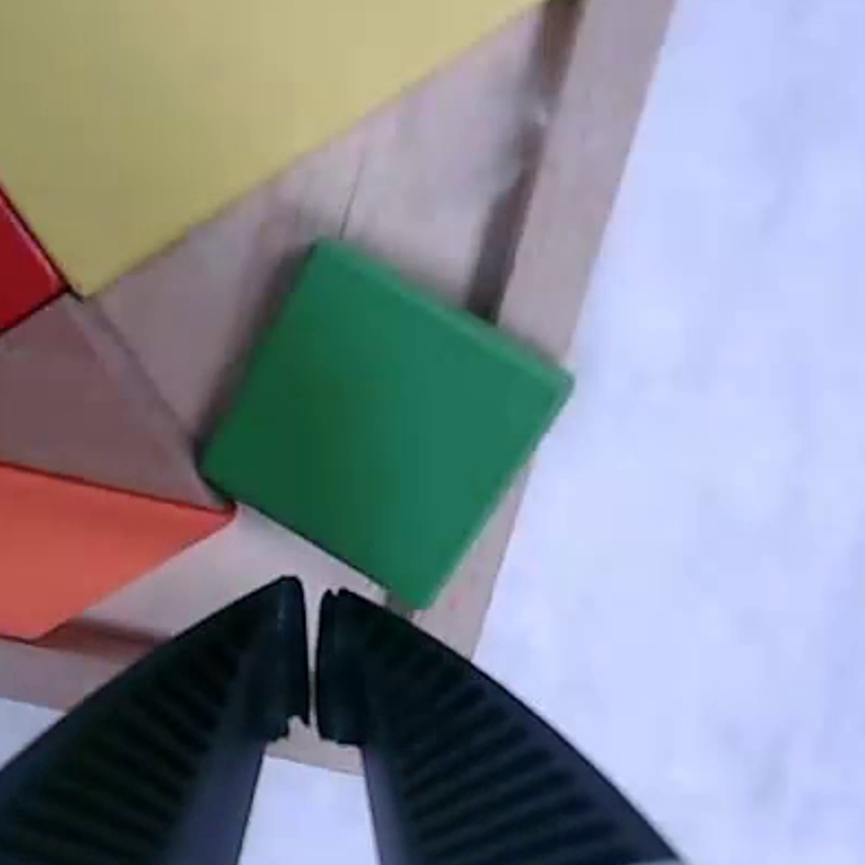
Measuring horizontal pixel position from the image's left edge, is the green square @ 386,423 farther from that edge than the brown triangle @ 58,395? -> yes
If one person said the green square @ 386,423 is left of the yellow triangle @ 201,71 and another said the yellow triangle @ 201,71 is left of the green square @ 386,423, which claim would be wrong, the second claim or the first claim? -> the first claim
If this photo were mirrored horizontally, would the yellow triangle @ 201,71 appear to the left or right of the brown triangle @ 58,395? -> left
Cutting away the image from the bottom up, is the brown triangle @ 58,395 gone before the yellow triangle @ 201,71? -> yes
